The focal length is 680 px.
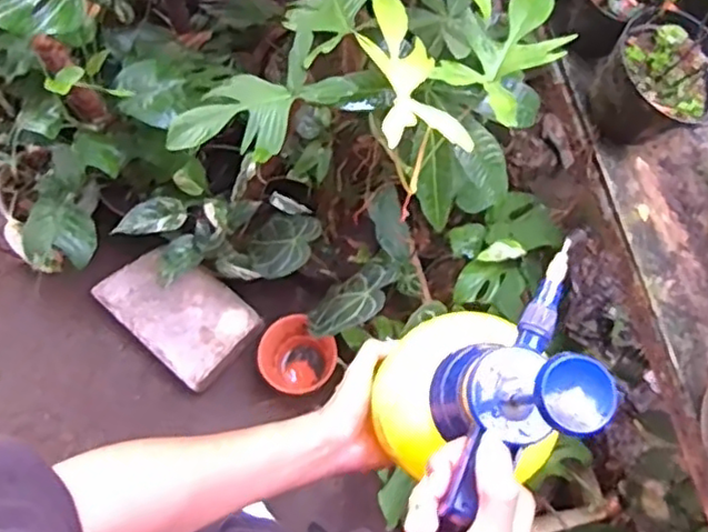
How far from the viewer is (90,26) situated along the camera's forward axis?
104.3cm

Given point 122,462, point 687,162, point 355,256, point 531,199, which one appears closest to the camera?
point 122,462

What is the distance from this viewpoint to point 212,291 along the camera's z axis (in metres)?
1.447

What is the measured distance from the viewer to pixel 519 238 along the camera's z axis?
1.234m

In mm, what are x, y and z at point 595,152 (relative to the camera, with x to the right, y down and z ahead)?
(359, -170, 998)

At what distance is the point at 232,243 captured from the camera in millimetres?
1362

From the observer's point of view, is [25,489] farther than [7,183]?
No

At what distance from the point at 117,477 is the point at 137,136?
90.6 cm

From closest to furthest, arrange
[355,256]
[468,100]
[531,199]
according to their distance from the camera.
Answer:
[468,100]
[531,199]
[355,256]

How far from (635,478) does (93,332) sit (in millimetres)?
1150

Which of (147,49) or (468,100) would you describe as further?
(147,49)

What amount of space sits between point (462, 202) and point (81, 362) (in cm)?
88.8

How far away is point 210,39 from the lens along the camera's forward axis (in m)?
1.367

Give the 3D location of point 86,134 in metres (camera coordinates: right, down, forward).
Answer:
(-0.448, -0.221, 1.121)

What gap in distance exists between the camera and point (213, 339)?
4.700 feet

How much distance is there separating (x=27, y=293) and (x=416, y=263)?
0.878 m

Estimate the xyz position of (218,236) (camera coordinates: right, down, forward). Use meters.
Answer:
(-0.261, -0.060, 1.301)

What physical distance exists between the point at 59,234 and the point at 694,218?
1.047m

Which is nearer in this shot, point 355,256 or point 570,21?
point 570,21

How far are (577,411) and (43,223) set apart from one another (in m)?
1.175

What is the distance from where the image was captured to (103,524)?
1.437 ft

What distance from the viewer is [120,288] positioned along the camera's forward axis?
146.7 cm

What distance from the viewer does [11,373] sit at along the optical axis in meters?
1.487
